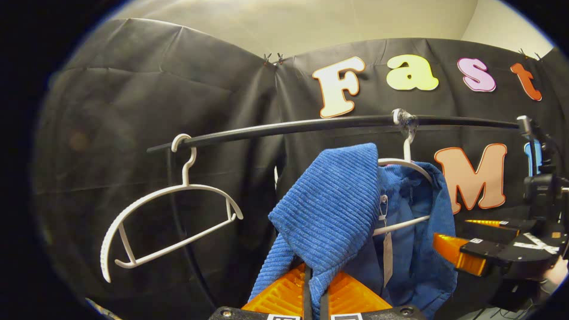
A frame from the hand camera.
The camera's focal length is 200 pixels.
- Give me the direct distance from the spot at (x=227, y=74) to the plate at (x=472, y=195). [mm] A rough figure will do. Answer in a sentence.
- I'd need a view that shows the plate, and this one doesn't.
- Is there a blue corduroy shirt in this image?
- yes
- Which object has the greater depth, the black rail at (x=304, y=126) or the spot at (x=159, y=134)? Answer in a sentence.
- Between the black rail at (x=304, y=126) and the spot at (x=159, y=134), the more distant from the lens is the spot at (x=159, y=134).
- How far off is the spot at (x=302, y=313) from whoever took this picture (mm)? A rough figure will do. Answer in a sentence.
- The distance between the camera and the spot at (x=302, y=313) comes out to 62 mm.
